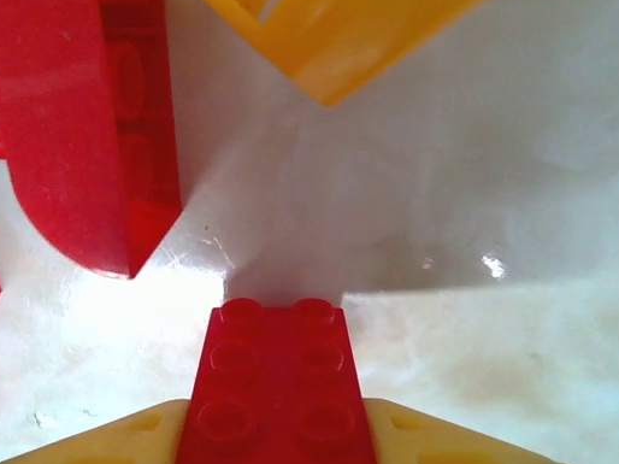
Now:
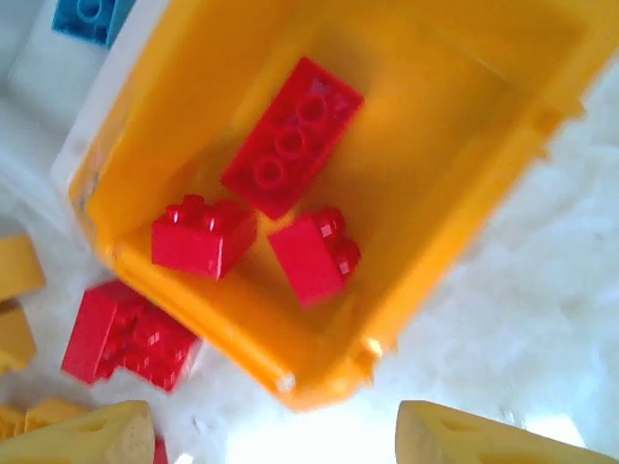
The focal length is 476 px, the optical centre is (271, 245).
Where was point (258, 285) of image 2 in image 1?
out of view
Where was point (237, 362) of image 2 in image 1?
out of view
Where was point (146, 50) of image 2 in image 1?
out of view
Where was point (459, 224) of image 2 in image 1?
out of view
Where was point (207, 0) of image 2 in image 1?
out of view
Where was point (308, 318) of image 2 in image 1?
out of view
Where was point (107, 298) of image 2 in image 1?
out of view
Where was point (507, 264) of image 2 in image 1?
out of view
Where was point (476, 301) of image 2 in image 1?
out of view
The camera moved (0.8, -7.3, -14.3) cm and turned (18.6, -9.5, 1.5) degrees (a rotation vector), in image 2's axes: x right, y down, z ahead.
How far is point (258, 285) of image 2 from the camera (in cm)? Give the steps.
Same point in image 1: out of view, so can't triangulate
Depth by eye ≈ 23.6 cm
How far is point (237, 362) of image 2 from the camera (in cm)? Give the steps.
Same point in image 1: out of view, so can't triangulate
Depth by eye ≈ 21.1 cm
